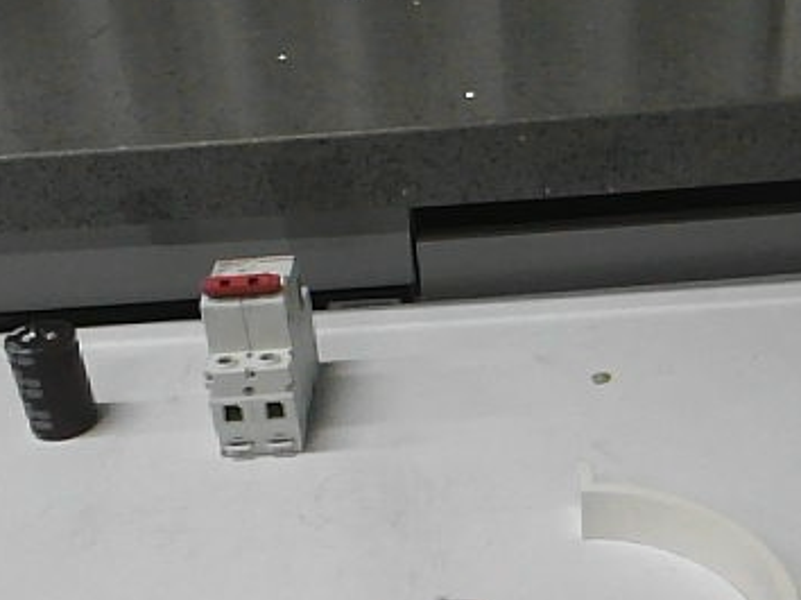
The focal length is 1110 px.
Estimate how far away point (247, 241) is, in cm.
57.0
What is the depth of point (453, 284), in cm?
58.7
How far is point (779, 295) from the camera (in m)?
0.56
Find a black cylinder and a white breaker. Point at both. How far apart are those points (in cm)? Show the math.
Black cylinder: pixel (44, 349), depth ≈ 47.6 cm
White breaker: pixel (259, 374), depth ≈ 45.1 cm
Gap across the image ≈ 9.5 cm
Depth gap = 47.6 − 45.1 = 2.5 cm
Straight-line distance = √(gap across the image² + depth gap²) = √(9.5² + 2.5²) = 9.8 cm
